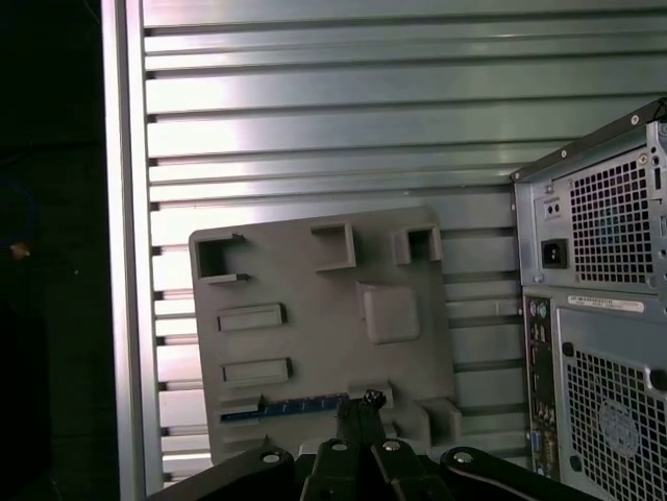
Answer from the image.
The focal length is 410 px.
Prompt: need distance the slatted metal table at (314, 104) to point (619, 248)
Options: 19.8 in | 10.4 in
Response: 10.4 in

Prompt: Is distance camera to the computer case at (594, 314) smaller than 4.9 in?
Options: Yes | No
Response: No

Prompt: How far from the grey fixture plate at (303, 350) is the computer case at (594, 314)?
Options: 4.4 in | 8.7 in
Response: 8.7 in

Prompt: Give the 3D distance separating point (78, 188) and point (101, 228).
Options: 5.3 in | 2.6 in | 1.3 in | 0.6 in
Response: 5.3 in

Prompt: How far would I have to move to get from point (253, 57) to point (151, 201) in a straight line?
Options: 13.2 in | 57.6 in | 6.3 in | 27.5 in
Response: 6.3 in

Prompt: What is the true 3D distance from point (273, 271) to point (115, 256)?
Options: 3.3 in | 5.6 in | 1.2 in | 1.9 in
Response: 5.6 in

